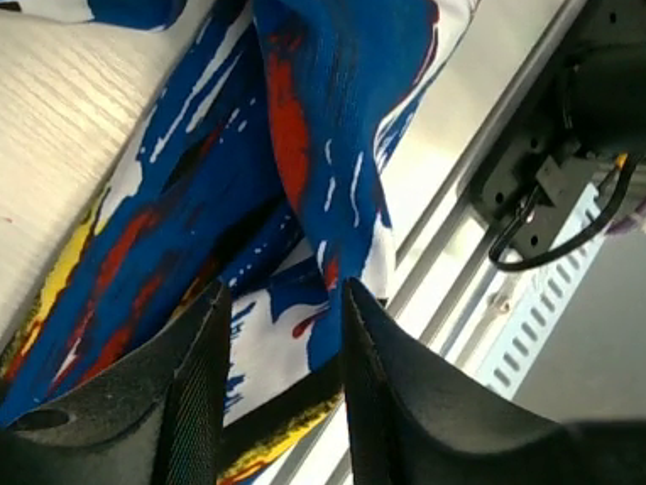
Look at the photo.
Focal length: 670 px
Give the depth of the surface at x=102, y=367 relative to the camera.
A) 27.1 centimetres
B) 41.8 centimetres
A)
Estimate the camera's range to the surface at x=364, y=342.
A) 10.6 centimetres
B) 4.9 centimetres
A)
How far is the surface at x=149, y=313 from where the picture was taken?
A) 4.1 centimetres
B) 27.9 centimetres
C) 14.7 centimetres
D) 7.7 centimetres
B)
